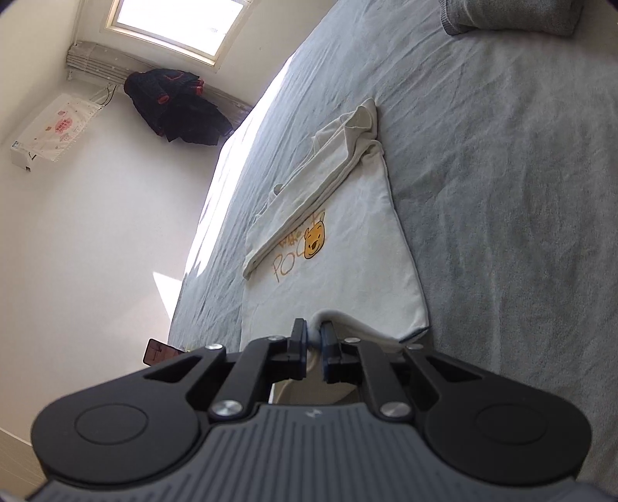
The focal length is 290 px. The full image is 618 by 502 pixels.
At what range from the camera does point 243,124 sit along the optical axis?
160.5 centimetres

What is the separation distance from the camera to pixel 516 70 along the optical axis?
0.550 feet

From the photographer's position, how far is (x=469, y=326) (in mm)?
161

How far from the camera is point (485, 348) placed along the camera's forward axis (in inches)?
5.76

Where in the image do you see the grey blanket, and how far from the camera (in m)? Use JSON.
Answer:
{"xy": [502, 192], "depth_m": 0.166}

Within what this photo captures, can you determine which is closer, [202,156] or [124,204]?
[124,204]

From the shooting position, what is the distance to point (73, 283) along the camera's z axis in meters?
1.437

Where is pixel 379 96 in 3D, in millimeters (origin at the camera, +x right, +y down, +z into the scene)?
(98, -233, 365)

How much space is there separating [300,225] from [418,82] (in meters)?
0.266

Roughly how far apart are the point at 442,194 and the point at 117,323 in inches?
78.91

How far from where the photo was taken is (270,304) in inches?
16.46

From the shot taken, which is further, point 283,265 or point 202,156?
point 202,156

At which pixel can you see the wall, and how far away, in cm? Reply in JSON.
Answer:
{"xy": [166, 288], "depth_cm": 188.7}

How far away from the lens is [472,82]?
0.706 ft

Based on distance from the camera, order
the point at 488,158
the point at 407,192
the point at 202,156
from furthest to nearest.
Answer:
1. the point at 202,156
2. the point at 407,192
3. the point at 488,158

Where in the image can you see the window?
(176,28)

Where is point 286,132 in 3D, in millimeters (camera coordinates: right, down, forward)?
(-67, -325, 707)

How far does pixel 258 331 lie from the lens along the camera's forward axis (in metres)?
0.425

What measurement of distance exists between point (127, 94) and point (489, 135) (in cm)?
312.2

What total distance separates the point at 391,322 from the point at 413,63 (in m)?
0.340
